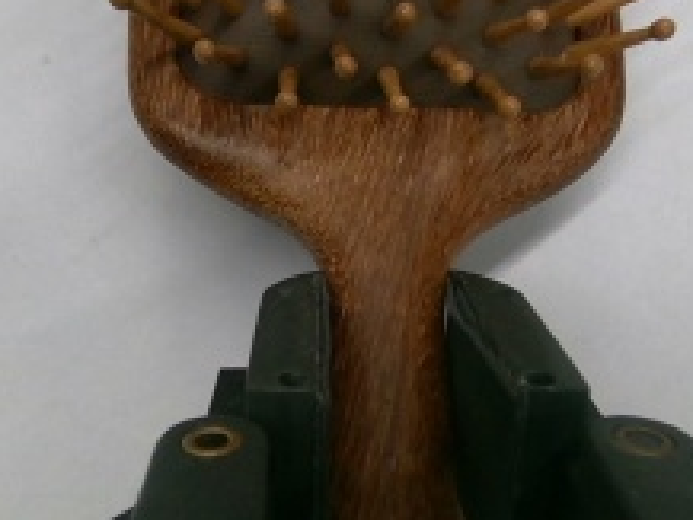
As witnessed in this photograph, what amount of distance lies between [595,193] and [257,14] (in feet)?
0.248

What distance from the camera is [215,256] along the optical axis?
0.131 m

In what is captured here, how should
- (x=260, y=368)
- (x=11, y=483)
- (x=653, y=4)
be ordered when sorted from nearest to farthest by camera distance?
(x=260, y=368), (x=11, y=483), (x=653, y=4)

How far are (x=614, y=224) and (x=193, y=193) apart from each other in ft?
0.264

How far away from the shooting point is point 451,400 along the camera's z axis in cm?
8.7

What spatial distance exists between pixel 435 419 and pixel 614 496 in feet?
0.089

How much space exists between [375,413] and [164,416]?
0.054 metres

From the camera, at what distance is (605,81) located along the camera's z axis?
3.78 inches

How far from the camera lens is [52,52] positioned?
0.460 ft

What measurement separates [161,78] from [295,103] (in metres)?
0.018

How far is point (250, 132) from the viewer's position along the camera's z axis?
0.299 feet

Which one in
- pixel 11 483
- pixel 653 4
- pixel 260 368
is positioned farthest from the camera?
pixel 653 4

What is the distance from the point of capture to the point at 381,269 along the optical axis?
89 millimetres

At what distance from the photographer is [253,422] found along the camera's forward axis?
70mm

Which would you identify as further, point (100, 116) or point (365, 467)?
point (100, 116)

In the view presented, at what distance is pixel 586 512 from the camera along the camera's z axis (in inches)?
2.67

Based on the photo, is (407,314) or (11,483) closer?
(407,314)

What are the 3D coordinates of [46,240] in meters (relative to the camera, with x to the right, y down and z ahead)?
(-0.058, -0.004, 0.131)

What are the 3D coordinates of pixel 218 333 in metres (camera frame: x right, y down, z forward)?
(-0.024, 0.014, 0.127)

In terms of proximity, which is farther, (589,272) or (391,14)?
(589,272)

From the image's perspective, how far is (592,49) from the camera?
0.091 m

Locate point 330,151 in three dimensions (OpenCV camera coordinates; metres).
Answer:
(-0.002, -0.014, 0.091)
